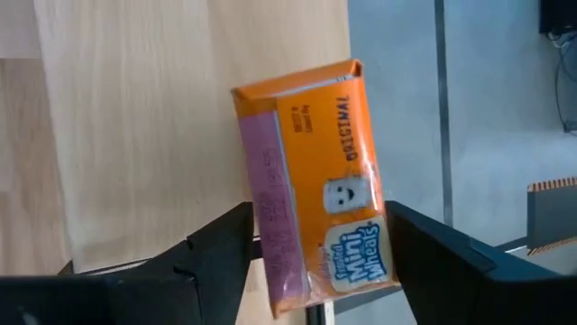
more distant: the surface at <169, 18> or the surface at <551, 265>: The surface at <551, 265>.
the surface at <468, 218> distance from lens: 1.81 m.
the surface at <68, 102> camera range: 0.16 m.
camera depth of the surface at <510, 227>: 1.99 m.
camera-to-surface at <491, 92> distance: 1.85 m.
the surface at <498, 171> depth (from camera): 1.91 m.
